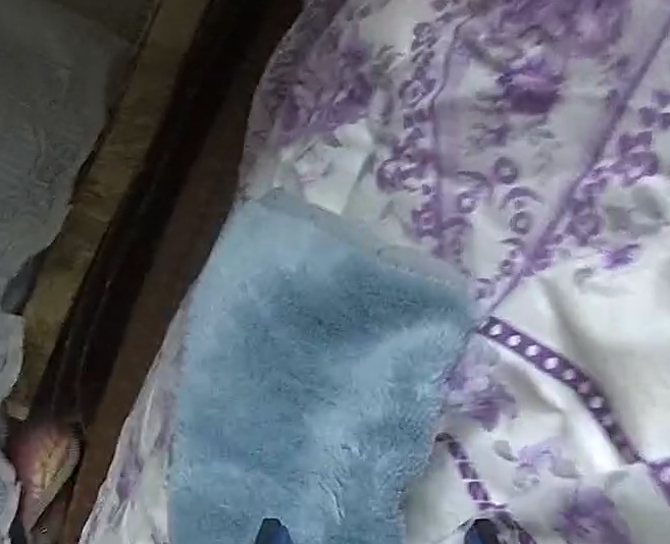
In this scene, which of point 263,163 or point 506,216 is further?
point 263,163

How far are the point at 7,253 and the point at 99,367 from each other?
0.437ft

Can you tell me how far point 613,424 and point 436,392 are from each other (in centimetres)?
4.0

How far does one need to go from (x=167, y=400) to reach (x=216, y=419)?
0.131 metres

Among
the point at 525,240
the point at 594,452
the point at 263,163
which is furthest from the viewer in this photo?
the point at 263,163

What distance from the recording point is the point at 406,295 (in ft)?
0.431

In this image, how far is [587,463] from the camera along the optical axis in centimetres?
9.3

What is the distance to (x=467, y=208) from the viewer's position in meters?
0.138

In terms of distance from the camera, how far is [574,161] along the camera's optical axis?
0.117 m

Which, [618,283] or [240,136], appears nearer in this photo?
[618,283]

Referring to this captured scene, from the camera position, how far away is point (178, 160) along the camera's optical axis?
508 mm

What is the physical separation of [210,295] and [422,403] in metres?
0.051

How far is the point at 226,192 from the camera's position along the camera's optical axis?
510 mm

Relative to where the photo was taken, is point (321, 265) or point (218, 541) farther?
point (321, 265)

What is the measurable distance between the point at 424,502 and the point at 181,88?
452 millimetres

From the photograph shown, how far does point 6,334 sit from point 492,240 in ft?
1.479

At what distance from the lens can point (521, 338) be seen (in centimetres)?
11.5

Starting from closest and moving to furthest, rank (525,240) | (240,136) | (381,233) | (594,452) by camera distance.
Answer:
1. (594,452)
2. (525,240)
3. (381,233)
4. (240,136)

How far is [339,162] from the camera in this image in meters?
0.179

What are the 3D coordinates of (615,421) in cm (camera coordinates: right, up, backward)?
(4.5, -2.3, -9.1)

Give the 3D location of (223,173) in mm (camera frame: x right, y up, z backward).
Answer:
(-91, 82, -508)

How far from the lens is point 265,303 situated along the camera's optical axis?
0.131 metres

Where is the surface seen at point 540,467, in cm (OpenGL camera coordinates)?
(3.6, -3.3, -10.0)
